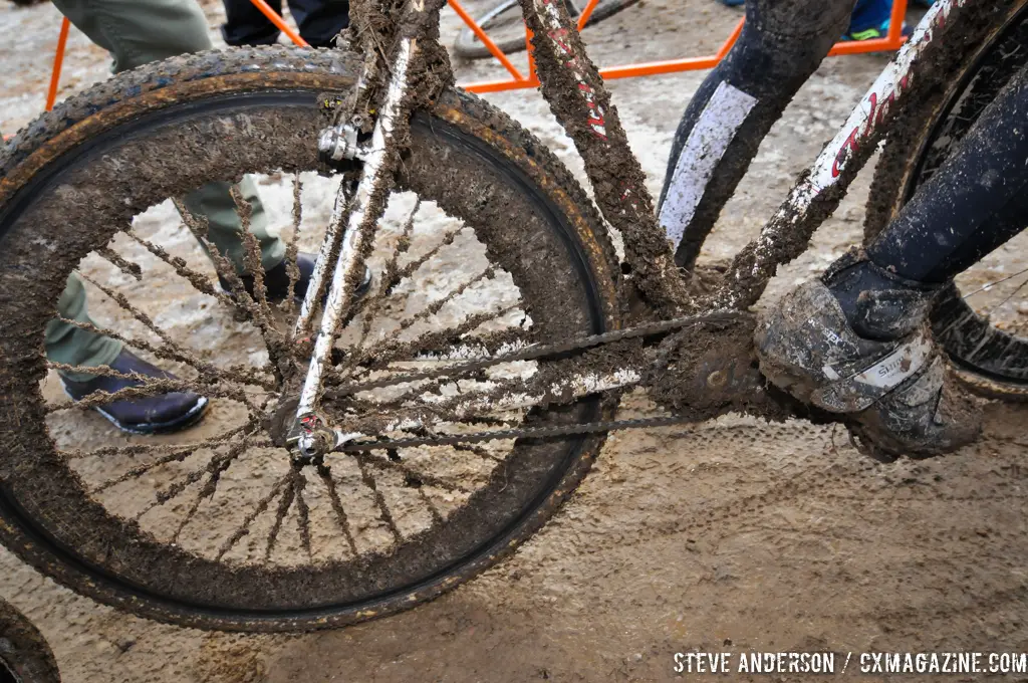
Camera-to-dark boot at (140, 408) range?
1: 13.96 meters 2: 6.86 meters 3: 1.66 meters 4: 3.37 meters
3
Say the depth of the bicycle spoke at (173, 355).
1: 0.83 meters 2: 1.25 meters
2
Which sits closer to the camera, the spot at (308, 5) or the cyclist's shoe at (868, 361), in this frame?
1: the cyclist's shoe at (868, 361) 2: the spot at (308, 5)
1
Depth to the spot at (550, 443), please.
1: 1.24 meters 2: 2.35 meters
1
What's the distance from my viewpoint to the spot at (836, 234)?
1: 1.88 meters 2: 3.45 meters
1
depth from camera for the spot at (350, 586)
1: 2.36 meters 2: 1.31 meters
2
